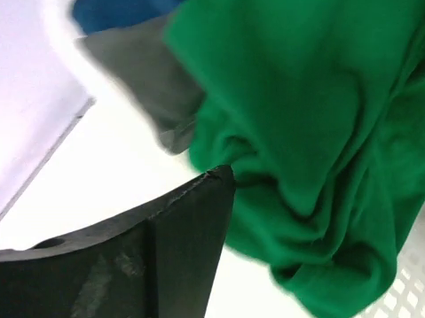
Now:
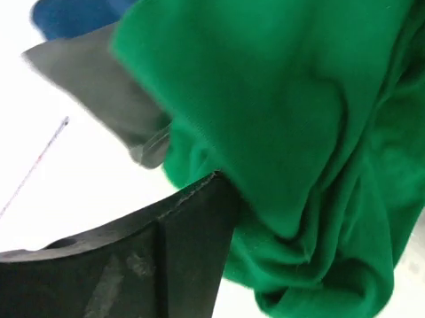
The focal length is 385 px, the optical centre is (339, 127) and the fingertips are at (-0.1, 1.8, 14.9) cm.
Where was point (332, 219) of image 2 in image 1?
[344, 202]
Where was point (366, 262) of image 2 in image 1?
[372, 246]
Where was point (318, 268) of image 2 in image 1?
[330, 246]
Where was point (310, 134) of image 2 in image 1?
[330, 122]
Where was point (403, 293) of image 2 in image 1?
[403, 281]
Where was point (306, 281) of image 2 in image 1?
[319, 257]
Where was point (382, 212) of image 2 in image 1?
[387, 201]
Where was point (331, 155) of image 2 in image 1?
[346, 143]
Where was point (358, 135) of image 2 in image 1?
[371, 127]
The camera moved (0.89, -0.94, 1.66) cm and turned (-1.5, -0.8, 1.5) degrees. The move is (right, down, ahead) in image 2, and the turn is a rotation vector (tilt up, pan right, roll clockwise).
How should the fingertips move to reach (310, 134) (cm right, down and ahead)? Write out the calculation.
Match in image 1: (330, 122)
Lens distortion: small
Corrected for the turn = (330, 122) rotated by (1.5, 0.8, -1.5) degrees = (335, 112)
Disparity in x = 335 − 310 = 25 px
Pixels from centre = 335 − 339 = -4 px
Depth = (focal length × move right − pixels from centre × move ahead) ÷ disparity = (385 × 0.89 − (-4) × 1.66) ÷ 25 = (342.65 − (-6.64)) ÷ 25 = 349.29 ÷ 25 = 14.0 cm
Right of the camera = (x − centre x) × depth ÷ focal length = (310 − 339) × 14.0 ÷ 385 = -1.1 cm
Down from the camera = (y − centre y) × depth ÷ focal length = (134 − 127) × 14.0 ÷ 385 = 0.3 cm
From the fingertips = (right, down, depth) − fingertips = (-1.1, 0.3, 14.0) − (-0.1, 1.8, 14.9) = (-1.0, -1.5, -0.9) cm
Between the fingers? maybe
